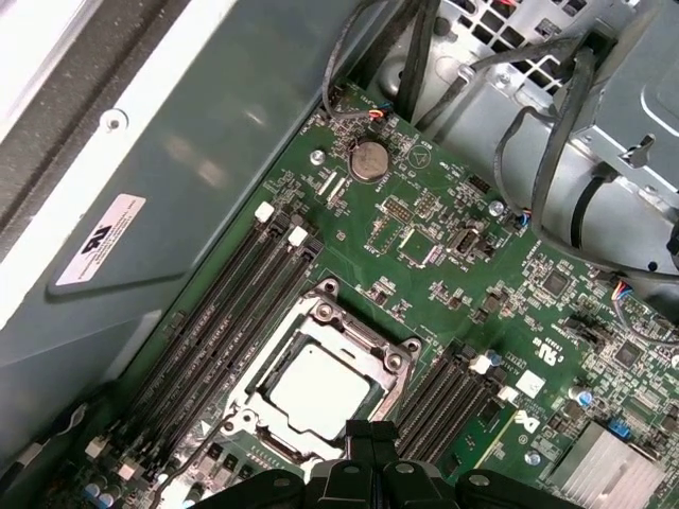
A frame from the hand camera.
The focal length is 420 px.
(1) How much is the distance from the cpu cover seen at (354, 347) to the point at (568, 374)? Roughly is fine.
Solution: 5 inches or so.
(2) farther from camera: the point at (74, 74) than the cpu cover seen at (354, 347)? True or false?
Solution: false
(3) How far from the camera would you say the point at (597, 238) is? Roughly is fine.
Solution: The point at (597, 238) sits about 10 inches away.
